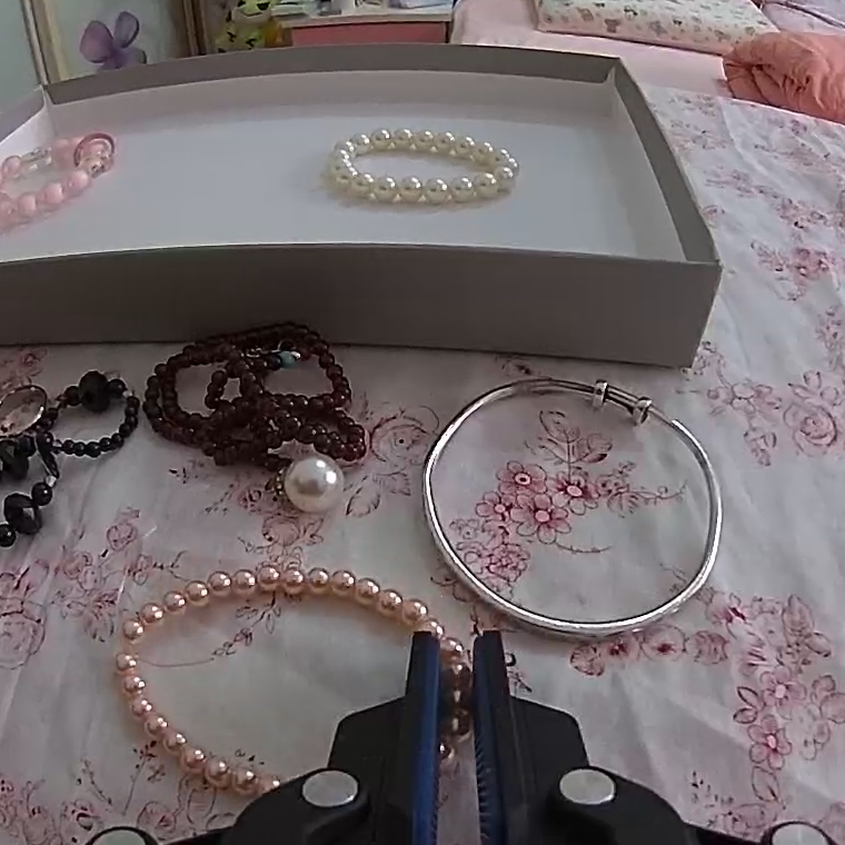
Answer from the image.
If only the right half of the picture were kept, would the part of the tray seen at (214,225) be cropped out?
Yes.
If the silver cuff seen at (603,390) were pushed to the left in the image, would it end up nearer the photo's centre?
Yes.
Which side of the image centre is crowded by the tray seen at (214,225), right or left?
Left.
